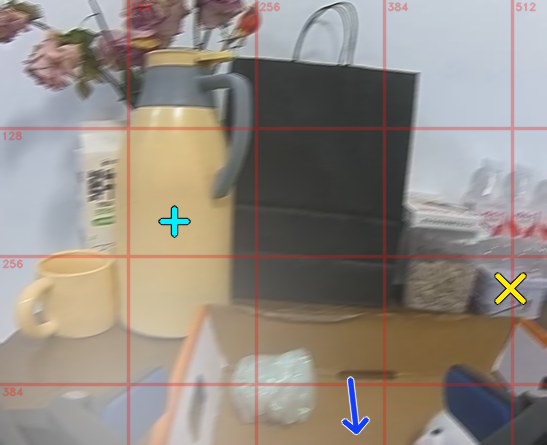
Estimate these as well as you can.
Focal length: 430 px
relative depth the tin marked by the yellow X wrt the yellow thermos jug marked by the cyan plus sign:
116 millimeters
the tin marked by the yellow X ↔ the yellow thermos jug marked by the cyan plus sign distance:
468 millimeters
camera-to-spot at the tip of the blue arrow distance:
323 millimeters
